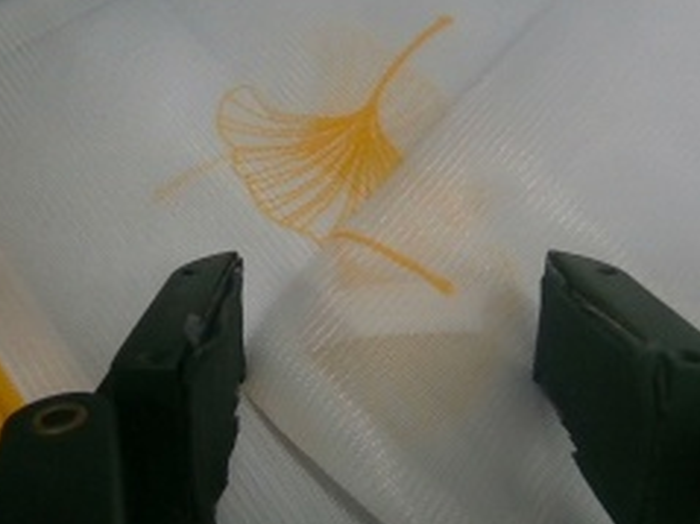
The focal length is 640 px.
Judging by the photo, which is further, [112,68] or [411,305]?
[112,68]

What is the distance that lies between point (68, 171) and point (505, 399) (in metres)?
0.091

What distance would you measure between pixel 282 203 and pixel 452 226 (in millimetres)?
32

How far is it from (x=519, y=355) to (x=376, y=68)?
0.066m

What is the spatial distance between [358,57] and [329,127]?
0.061ft

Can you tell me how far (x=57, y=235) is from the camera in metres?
0.116

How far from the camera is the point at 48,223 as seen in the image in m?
0.117

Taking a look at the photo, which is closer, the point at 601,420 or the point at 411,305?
the point at 601,420

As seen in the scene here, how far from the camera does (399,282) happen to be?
0.371 feet

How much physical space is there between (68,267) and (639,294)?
3.67 inches

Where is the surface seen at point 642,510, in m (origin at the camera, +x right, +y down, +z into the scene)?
(0.032, 0.027, 0.069)

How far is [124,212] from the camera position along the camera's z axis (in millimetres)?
118

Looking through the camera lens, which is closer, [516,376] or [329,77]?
[516,376]

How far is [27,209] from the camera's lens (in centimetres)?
11.8

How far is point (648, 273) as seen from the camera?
0.114 metres

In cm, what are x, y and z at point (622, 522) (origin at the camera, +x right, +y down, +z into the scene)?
(3.1, 2.9, 7.2)

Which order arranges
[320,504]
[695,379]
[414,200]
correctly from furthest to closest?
[414,200] → [320,504] → [695,379]

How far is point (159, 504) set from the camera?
6.7cm

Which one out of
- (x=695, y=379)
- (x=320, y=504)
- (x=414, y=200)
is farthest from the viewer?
(x=414, y=200)

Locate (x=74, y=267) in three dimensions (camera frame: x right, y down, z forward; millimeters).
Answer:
(-50, 1, 114)

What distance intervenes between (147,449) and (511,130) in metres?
0.092

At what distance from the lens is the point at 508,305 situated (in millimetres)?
111

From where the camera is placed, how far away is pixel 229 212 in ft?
0.389
